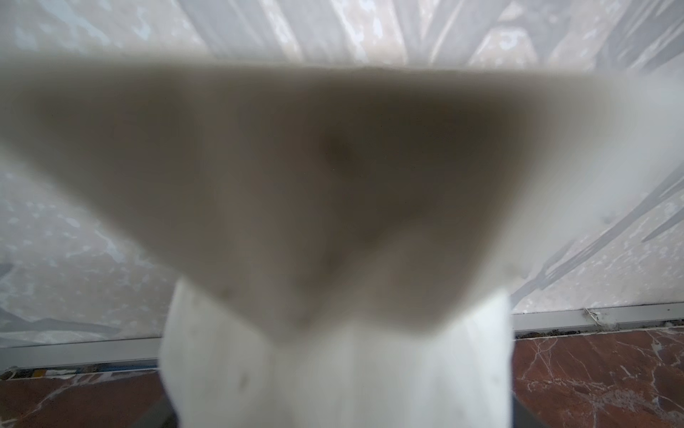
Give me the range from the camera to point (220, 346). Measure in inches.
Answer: 3.7 inches
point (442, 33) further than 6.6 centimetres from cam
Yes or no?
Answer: yes
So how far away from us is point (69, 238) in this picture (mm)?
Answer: 192 millimetres
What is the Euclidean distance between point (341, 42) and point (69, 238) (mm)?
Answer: 252 millimetres
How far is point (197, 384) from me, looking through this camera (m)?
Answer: 0.071 metres
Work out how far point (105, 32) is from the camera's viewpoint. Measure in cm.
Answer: 13.1 centimetres
